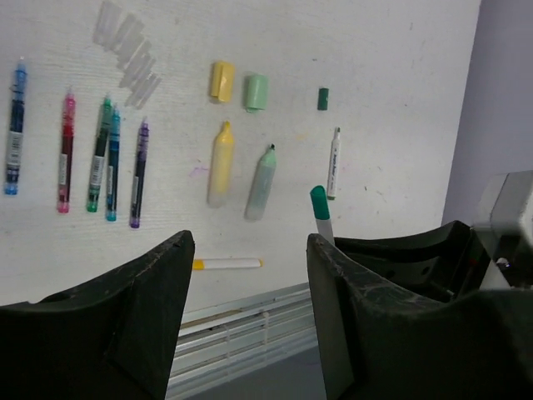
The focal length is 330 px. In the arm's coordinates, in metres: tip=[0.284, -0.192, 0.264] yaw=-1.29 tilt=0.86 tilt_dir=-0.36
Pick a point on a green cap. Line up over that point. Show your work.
Green cap: pixel (258, 82)
Spot straight below the gripper: (123, 174)
Error right in the image ≈ 0.158 m
Error up in the image ≈ 0.102 m
Image right, in the arm's axes = (cos(yaw), sin(yaw)) = (cos(-1.29), sin(-1.29)) = (0.277, -0.961)
Image up, in the arm's axes = (-sin(yaw), cos(yaw)) = (0.961, 0.277)
Move = error right × image right + error up × image up = 0.158 × (0.277, -0.961) + 0.102 × (0.961, 0.277) = (0.142, -0.124) m
Goal = tip + move = (0.284, -0.192) + (0.142, -0.124) = (0.426, -0.316) m
Distance to move = √(0.142² + (-0.124)²) = 0.189 m
Already lined up (within 0.02 m)? 0.189 ≥ 0.02, so no
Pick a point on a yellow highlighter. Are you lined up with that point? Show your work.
Yellow highlighter: pixel (222, 152)
Spot straight below the gripper: (123, 174)
Error right in the image ≈ 0.111 m
Error up in the image ≈ 0.021 m
Image right, in the arm's axes = (cos(yaw), sin(yaw)) = (cos(-1.29), sin(-1.29)) = (0.277, -0.961)
Image up, in the arm's axes = (-sin(yaw), cos(yaw)) = (0.961, 0.277)
Move = error right × image right + error up × image up = 0.111 × (0.277, -0.961) + 0.021 × (0.961, 0.277) = (0.051, -0.101) m
Goal = tip + move = (0.284, -0.192) + (0.051, -0.101) = (0.335, -0.293) m
Distance to move = √(0.051² + (-0.101)²) = 0.113 m
Lined up (within 0.02 m)? 0.113 ≥ 0.02, so no
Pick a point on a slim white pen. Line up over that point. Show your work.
Slim white pen: pixel (336, 143)
Spot straight below the gripper: (123, 174)
Error right in the image ≈ 0.308 m
Error up in the image ≈ 0.025 m
Image right, in the arm's axes = (cos(yaw), sin(yaw)) = (cos(-1.29), sin(-1.29)) = (0.277, -0.961)
Image up, in the arm's axes = (-sin(yaw), cos(yaw)) = (0.961, 0.277)
Move = error right × image right + error up × image up = 0.308 × (0.277, -0.961) + 0.025 × (0.961, 0.277) = (0.109, -0.289) m
Goal = tip + move = (0.284, -0.192) + (0.109, -0.289) = (0.393, -0.481) m
Distance to move = √(0.109² + (-0.289)²) = 0.309 m
Already lined up (within 0.02 m)? 0.309 ≥ 0.02, so no
